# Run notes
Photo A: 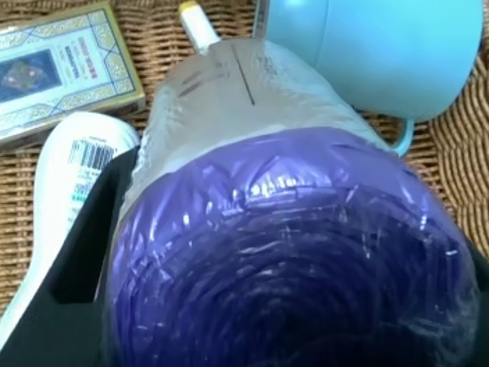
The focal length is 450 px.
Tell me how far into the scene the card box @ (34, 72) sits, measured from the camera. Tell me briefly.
About 22.2 centimeters.
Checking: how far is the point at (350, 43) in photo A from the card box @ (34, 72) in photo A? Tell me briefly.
Best guess: 15.8 centimeters.
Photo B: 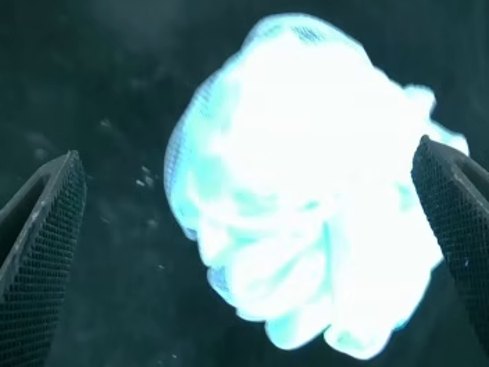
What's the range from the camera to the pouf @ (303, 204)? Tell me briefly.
Approximately 17.2 centimeters.
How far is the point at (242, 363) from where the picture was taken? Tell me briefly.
24.5 centimeters.
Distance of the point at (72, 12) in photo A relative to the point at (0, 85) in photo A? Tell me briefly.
About 5.6 centimeters, straight-line.
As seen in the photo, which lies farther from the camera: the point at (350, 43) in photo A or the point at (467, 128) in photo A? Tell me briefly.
The farther one is the point at (467, 128) in photo A.
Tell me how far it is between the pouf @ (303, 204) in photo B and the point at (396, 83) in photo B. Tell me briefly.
~19.1 centimeters
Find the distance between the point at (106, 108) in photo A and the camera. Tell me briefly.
Approximately 22.4 centimeters.
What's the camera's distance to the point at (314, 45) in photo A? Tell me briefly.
Looks like 21.3 centimeters.
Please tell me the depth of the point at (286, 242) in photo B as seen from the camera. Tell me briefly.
Roughly 17.7 centimeters from the viewpoint.
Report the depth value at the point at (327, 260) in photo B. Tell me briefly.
The depth is 18.1 centimeters.
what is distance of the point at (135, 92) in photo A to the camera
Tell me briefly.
Depth: 22.9 centimeters.
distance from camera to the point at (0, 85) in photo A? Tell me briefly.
I'd say 21.6 centimeters.
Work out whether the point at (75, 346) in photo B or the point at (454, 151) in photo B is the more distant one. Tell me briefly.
The point at (75, 346) in photo B.
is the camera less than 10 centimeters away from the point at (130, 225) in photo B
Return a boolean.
false
